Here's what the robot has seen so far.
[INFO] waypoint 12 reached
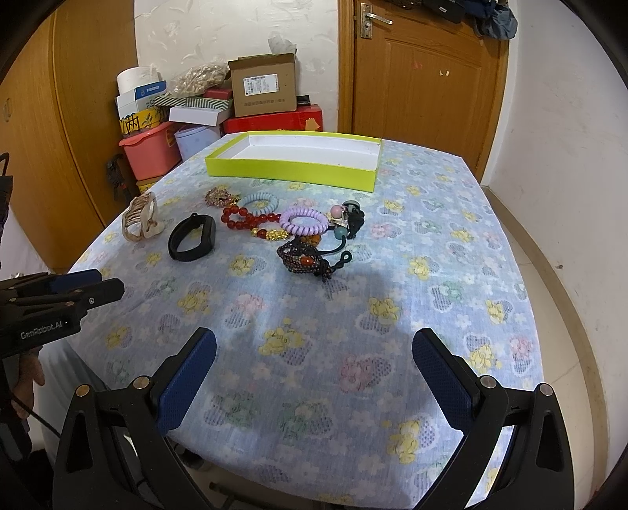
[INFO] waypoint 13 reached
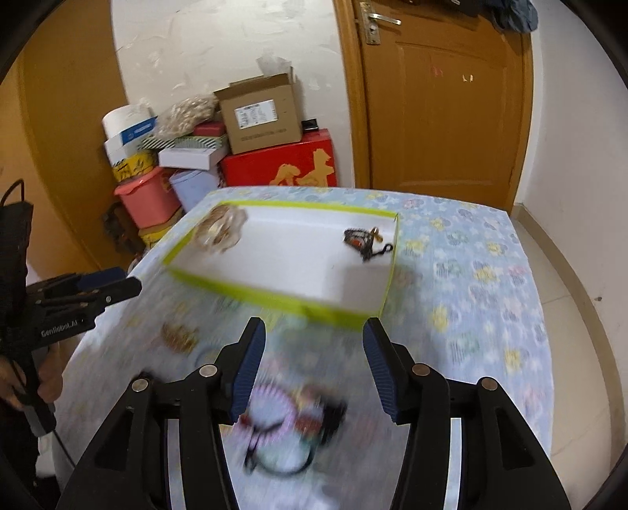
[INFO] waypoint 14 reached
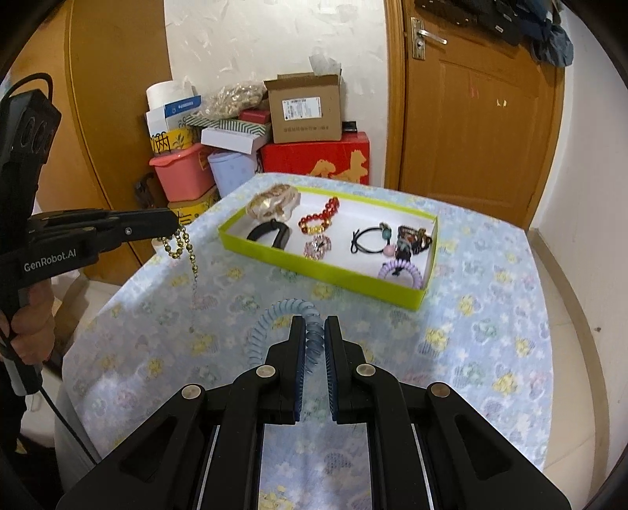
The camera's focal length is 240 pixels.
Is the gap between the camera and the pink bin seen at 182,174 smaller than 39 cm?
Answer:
no
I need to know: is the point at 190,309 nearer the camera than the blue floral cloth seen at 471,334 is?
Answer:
no
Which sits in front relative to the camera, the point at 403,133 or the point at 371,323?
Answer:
point at 371,323
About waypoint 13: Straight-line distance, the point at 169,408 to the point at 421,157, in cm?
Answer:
107.9
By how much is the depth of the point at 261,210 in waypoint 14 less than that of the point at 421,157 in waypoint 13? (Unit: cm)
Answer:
53.9
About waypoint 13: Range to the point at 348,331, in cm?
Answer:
21.6
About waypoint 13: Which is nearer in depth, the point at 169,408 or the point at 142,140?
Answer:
point at 169,408
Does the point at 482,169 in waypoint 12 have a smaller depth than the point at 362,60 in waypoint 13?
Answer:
no
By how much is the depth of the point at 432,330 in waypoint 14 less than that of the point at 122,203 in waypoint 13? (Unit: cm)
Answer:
49.2
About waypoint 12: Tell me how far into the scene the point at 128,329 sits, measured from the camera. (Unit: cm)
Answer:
16.8
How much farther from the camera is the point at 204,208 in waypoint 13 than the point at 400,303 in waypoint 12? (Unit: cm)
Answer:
23.2
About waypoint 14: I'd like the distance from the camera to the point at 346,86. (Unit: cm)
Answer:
74.2
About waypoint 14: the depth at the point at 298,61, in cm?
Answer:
68.4
